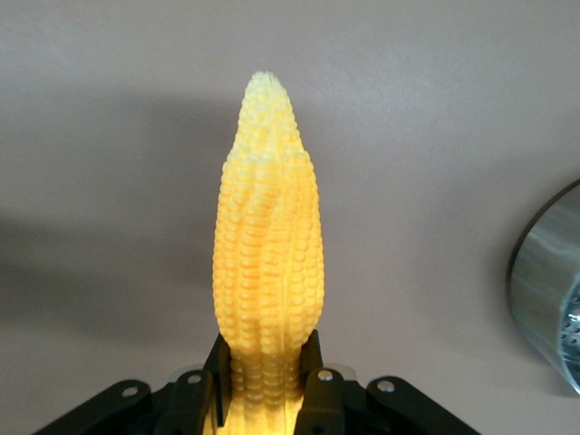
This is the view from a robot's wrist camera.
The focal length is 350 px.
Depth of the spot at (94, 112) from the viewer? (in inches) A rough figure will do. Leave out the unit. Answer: 13
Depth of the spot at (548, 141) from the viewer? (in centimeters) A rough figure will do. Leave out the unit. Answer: 32
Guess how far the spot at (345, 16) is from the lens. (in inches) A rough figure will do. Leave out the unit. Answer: 12
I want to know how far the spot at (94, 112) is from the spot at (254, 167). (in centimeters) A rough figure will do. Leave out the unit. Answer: 28
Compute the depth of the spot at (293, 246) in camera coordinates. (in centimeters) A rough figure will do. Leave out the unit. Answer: 13
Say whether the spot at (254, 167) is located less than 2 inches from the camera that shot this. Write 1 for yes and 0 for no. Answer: 0
